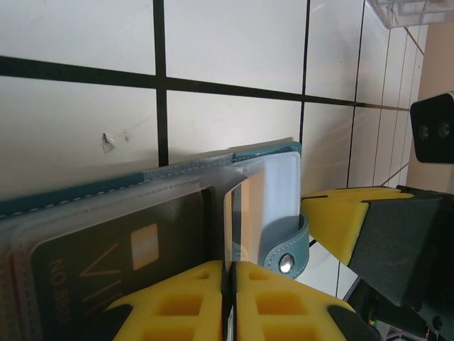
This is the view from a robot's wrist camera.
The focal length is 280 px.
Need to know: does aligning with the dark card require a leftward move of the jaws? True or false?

True

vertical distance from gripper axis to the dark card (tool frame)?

Up: 2.0cm

